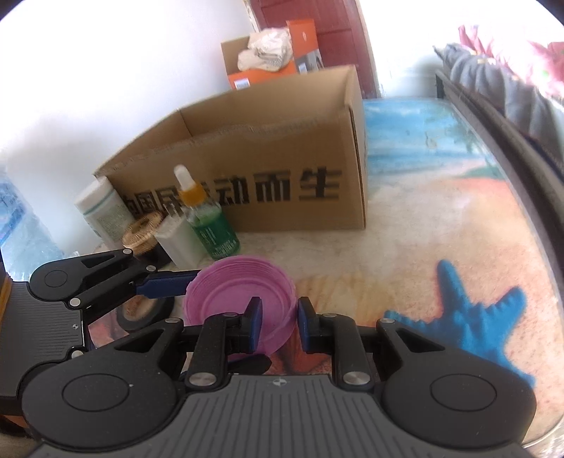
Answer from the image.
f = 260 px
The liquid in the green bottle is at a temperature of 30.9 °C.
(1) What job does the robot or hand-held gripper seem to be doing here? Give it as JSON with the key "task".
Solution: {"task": "picking up or placing a round pinkish-purple object on the table"}
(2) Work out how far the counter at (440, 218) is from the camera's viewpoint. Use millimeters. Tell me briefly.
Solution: About 206 millimeters.
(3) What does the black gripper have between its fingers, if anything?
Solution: It has a round, hollow pinkish-purple object between its fingers.
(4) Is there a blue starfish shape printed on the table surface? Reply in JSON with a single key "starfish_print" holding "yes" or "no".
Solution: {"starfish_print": "yes"}
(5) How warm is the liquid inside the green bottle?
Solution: The liquid in the green bottle is at 30.9 °C.
